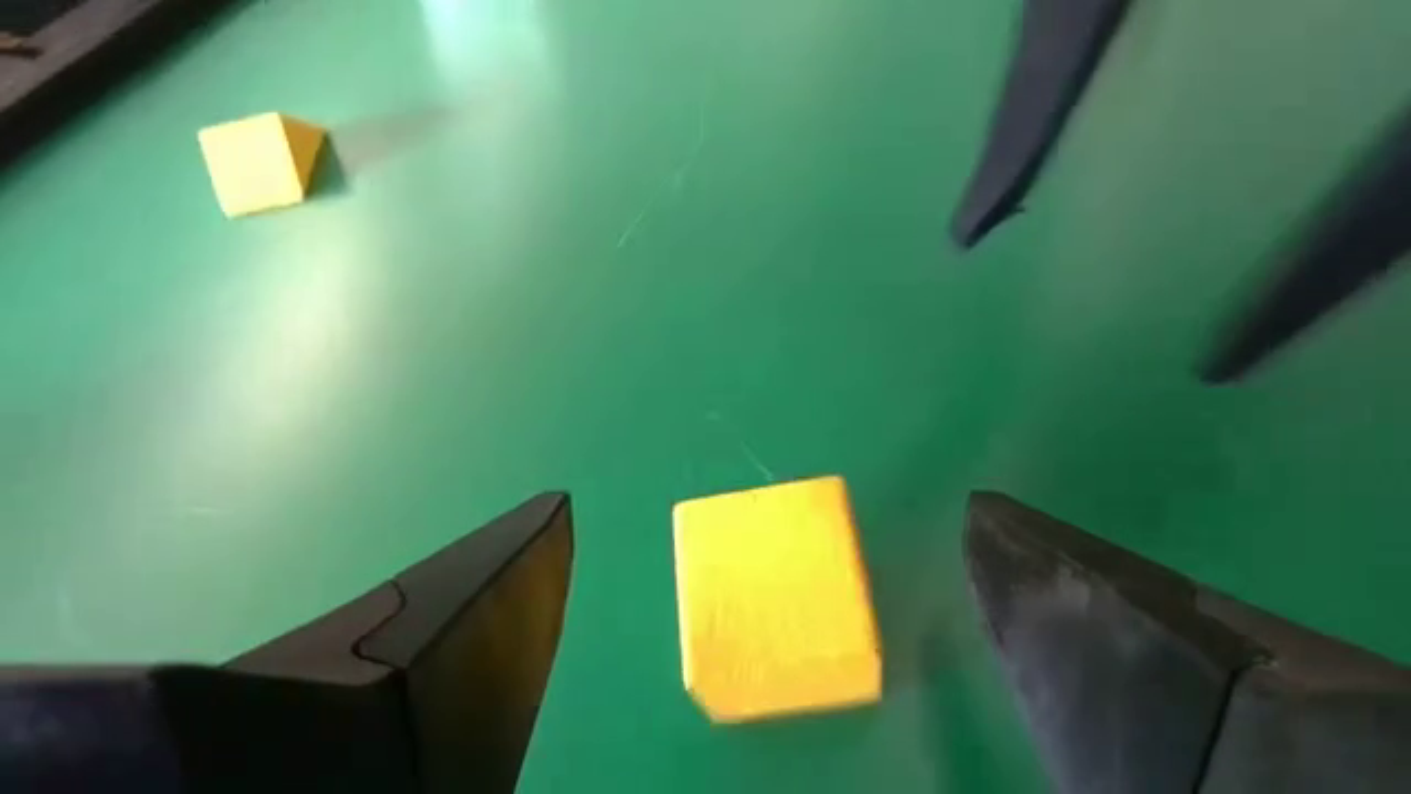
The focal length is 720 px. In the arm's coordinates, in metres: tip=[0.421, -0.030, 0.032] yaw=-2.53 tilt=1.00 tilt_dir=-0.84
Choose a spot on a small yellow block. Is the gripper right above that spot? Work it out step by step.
Small yellow block: pixel (772, 596)
Where the gripper would land: (778, 535)
Error right in the picture ≈ -0.002 m
Error up in the picture ≈ -0.010 m
Picture right, in the arm's axes = (cos(yaw), sin(yaw)) = (cos(-2.53), sin(-2.53)) = (-0.819, -0.574)
Picture up, in the arm's axes = (-sin(yaw), cos(yaw)) = (0.574, -0.819)
Move = error right × picture right + error up × picture up = -0.002 × (-0.819, -0.574) + (-0.010) × (0.574, -0.819) = (-0.004, 0.009) m
Goal = tip + move = (0.421, -0.030) + (-0.004, 0.009) = (0.417, -0.021) m
Distance to move = √((-0.004)² + 0.009²) = 0.010 m
Lined up (within 0.02 m)? 0.010 < 0.02, so yes
